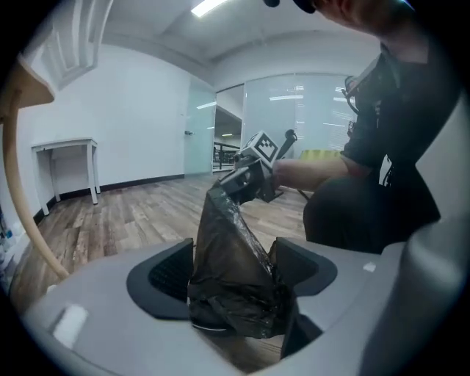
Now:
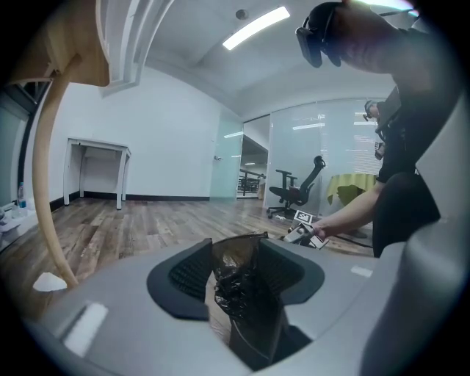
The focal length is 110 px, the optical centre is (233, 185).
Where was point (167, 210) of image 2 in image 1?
[141, 194]
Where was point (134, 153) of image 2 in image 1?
[99, 141]
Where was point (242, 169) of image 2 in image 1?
[217, 142]
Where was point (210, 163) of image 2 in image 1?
[181, 139]
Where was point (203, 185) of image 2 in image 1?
[175, 163]
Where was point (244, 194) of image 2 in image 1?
[220, 168]
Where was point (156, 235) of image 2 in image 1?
[132, 222]
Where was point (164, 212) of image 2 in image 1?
[138, 197]
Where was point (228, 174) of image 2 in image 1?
[202, 148]
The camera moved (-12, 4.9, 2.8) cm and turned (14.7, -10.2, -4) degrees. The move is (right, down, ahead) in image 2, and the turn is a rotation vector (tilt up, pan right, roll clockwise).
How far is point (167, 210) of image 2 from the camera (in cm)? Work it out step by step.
Same point in image 1: (141, 194)
Lens distortion: too large to triangulate
Estimated depth ≈ 138.7 cm
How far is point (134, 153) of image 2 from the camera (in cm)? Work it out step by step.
Same point in image 1: (99, 141)
Lens distortion: too large to triangulate
Estimated depth ≈ 143.2 cm
